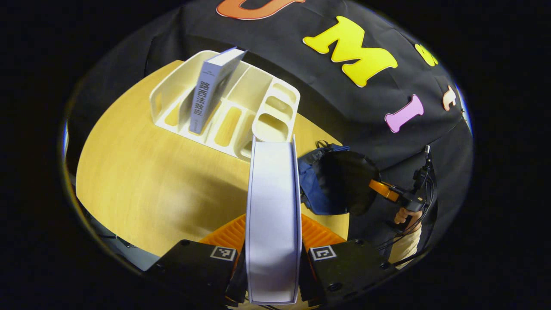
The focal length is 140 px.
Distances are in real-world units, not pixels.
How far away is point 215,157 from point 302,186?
11.38 inches

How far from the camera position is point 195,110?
0.23 m

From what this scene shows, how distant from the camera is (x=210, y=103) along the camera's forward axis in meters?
0.25

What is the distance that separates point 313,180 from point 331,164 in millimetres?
102

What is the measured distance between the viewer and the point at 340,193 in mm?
478

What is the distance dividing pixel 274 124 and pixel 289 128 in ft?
0.13

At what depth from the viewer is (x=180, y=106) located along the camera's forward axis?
21.0cm

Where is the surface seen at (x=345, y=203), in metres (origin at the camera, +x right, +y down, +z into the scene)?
(0.285, 0.207, 0.463)

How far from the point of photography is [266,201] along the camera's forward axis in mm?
103

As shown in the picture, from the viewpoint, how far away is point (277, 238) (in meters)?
0.08

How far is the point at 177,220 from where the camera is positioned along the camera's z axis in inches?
8.30

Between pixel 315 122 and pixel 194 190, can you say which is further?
pixel 315 122

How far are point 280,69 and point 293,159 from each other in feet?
1.54

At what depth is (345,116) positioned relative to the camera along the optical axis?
56.9cm

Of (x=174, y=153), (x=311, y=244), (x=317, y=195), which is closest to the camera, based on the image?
(x=311, y=244)

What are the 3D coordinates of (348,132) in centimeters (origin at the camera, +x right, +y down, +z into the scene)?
(41.1, -15.6, 67.4)

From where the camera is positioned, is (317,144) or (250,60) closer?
(250,60)

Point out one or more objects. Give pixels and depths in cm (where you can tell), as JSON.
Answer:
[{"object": "wooden table", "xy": [146, 181]}, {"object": "book", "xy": [272, 202], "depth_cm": 10.2}, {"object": "schoolbag", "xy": [316, 189], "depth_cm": 47.4}, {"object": "cream bookshelf", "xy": [258, 112], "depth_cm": 28.5}]
